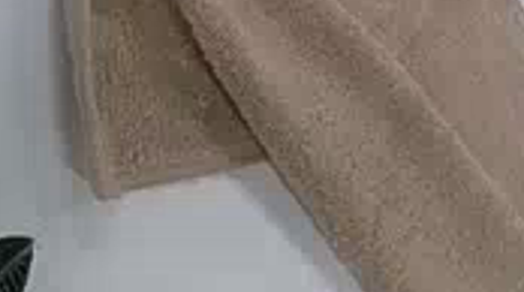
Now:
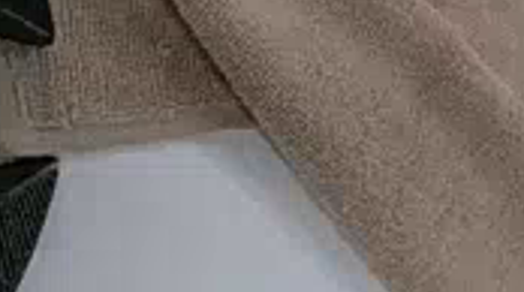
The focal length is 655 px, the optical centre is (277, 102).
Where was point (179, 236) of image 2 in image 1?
out of view
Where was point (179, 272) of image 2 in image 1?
out of view
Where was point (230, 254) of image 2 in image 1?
out of view
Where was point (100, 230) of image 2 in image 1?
out of view
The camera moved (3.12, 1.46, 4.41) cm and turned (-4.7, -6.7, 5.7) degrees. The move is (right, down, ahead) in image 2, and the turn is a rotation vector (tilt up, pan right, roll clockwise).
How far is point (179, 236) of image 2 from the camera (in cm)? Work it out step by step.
Same point in image 1: out of view, so can't triangulate
Depth ≈ 21.7 cm
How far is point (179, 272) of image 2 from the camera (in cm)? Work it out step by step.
Same point in image 1: out of view, so can't triangulate
Depth ≈ 21.5 cm
